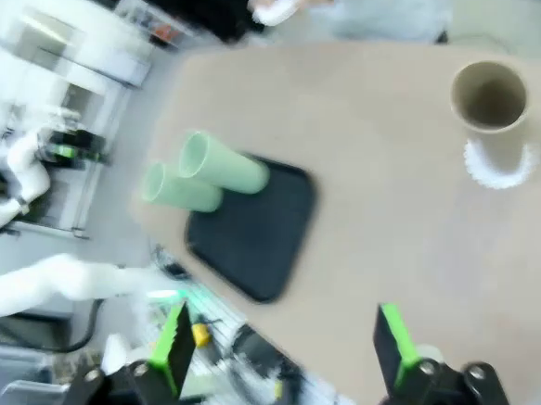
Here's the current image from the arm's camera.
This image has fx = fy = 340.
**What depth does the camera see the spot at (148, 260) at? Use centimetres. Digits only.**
264.5

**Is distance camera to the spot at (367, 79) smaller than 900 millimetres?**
Yes

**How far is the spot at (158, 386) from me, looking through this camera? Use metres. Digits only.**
0.082

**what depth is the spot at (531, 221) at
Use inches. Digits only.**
13.2

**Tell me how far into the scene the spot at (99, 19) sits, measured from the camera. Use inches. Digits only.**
131.8

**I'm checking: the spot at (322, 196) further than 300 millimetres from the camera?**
Yes

